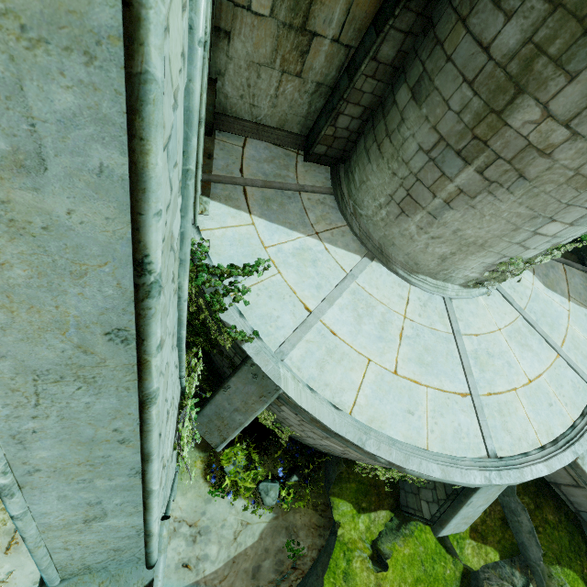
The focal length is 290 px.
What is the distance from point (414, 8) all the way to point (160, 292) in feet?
23.0

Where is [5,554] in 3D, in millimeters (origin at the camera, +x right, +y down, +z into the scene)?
(-6358, 5751, 6469)

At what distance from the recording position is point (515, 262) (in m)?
6.67

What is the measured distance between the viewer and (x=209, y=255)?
6.03m

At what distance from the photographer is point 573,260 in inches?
422

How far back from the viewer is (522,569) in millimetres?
7242

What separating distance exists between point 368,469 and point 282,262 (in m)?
5.71

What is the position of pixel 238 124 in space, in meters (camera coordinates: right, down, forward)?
(-1.42, -4.41, 7.64)

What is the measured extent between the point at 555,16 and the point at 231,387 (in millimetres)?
7173

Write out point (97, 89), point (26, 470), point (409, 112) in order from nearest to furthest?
point (97, 89) < point (26, 470) < point (409, 112)

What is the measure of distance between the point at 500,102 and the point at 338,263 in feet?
13.0

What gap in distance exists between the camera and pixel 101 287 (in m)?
1.12

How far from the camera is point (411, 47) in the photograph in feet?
19.0

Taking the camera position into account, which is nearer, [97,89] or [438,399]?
[97,89]

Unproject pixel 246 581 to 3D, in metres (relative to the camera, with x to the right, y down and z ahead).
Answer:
(-1.26, 7.67, 7.80)

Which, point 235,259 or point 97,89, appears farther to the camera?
point 235,259

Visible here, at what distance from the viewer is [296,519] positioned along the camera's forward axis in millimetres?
7762

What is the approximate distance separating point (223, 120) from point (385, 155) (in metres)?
4.21

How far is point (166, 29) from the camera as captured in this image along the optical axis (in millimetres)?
873

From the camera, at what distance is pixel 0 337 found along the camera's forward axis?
1.14 metres

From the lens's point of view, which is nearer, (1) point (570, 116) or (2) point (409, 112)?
(1) point (570, 116)

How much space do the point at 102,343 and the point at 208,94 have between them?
23.1 ft

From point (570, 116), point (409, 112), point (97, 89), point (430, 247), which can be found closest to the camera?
point (97, 89)
